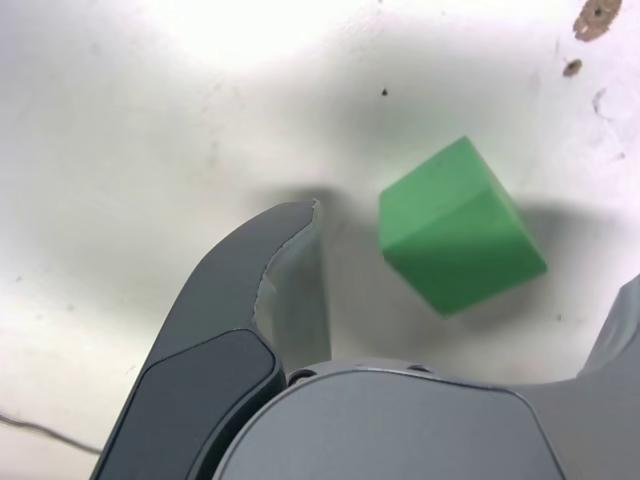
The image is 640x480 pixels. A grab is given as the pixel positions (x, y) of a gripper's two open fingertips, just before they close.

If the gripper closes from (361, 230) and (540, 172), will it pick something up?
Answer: Yes

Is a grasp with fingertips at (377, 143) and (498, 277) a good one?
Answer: Yes

